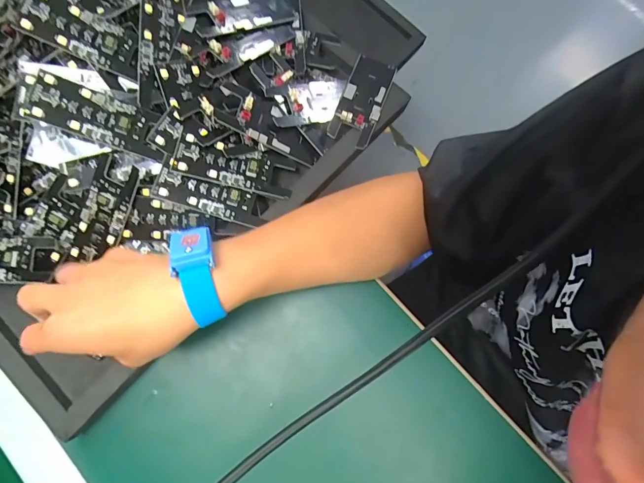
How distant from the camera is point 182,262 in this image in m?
0.254

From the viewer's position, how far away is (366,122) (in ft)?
1.203

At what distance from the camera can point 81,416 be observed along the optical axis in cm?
31.2

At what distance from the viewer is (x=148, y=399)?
0.340 metres

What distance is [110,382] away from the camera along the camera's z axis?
1.011 feet

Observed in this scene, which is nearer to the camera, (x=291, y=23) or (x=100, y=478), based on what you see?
(x=100, y=478)

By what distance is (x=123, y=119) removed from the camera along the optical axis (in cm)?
32.0

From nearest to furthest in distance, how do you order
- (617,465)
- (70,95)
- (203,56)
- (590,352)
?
(617,465), (590,352), (70,95), (203,56)

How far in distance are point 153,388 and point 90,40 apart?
0.300 meters

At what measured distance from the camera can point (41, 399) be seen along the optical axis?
0.320 metres

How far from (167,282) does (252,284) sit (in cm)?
5.4

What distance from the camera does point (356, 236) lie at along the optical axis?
1.028 ft

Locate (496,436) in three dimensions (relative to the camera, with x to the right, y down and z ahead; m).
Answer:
(0.155, 0.174, 0.347)

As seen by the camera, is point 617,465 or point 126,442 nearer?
point 617,465

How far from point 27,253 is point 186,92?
0.638ft

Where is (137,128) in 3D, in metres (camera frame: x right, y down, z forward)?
(-0.155, -0.095, 0.329)

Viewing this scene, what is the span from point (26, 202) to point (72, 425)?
0.197 metres

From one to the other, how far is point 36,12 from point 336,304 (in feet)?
1.130

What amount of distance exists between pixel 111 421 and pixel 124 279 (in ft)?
0.507

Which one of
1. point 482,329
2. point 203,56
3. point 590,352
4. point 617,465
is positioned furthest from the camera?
point 482,329

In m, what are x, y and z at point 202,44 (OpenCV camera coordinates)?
(-0.108, -0.180, 0.355)

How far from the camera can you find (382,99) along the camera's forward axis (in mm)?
380

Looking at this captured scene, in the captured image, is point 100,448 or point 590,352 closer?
point 590,352
